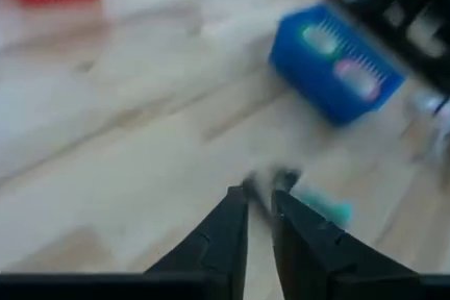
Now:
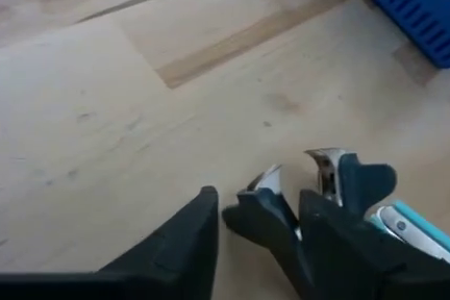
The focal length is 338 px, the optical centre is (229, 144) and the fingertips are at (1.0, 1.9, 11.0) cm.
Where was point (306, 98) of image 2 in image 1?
[270, 144]
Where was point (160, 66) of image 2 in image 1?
[203, 131]
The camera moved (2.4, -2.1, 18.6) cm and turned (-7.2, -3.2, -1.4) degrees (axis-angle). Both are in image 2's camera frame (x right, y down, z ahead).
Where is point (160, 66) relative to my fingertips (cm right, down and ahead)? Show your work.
In image 1: (203, 131)
Lens distortion: small
Corrected for the turn = (203, 131) rotated by (7.2, 3.2, 1.4) degrees = (223, 88)
Shift in x = 223 - 160 = 63 px
Pixels from centre = 223 - 229 = -6 px
Depth = (focal length × move right - pixels from centre × move ahead) / shift = (338 × 2.4 - (-6) × 18.6) / 63 = (811.2 - (-111.6)) / 63 = 922.8 / 63 = 14.6 cm
Right of the camera = (x - centre x) × depth / focal length = (160 - 229) × 14.6 / 338 = -3.0 cm
Down from the camera = (y - centre y) × depth / focal length = (66 - 144) × 14.6 / 338 = -3.4 cm
From the fingertips = (right, down, depth) - fingertips = (-3.0, -3.4, 14.6) - (1.0, 1.9, 11.0) = (-4.0, -5.3, 3.6) cm
Between the fingers? no
